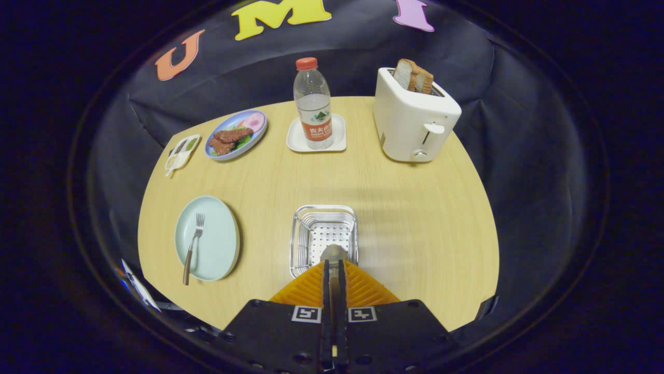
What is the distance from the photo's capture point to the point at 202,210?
0.949ft

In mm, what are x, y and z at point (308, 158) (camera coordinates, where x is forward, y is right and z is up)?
(353, -61, 81)

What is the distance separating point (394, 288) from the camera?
21.7 cm

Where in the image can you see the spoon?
(333, 253)

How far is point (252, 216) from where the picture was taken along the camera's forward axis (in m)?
0.295

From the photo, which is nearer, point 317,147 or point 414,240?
point 414,240

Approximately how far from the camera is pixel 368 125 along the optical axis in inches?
15.40

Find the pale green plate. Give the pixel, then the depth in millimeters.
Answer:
(218, 244), 258 millimeters

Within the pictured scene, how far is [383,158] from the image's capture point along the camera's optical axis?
34.2 cm

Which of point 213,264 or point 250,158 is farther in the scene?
point 250,158

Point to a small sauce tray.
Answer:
(181, 152)

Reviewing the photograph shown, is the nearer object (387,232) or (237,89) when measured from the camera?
(387,232)

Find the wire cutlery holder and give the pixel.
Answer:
(300, 228)

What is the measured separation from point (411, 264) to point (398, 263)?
0.081 ft

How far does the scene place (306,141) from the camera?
345mm

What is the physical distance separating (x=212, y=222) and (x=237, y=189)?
0.343 ft

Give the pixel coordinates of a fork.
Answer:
(192, 248)

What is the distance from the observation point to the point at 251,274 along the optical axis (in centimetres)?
23.9

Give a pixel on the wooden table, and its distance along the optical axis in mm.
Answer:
[415, 218], 279 mm

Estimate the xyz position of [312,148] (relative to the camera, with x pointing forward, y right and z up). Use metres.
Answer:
(0.358, -0.054, 0.108)

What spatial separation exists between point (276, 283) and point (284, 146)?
33.7 centimetres

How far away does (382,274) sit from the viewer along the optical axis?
232 millimetres

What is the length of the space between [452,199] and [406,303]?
0.313 m
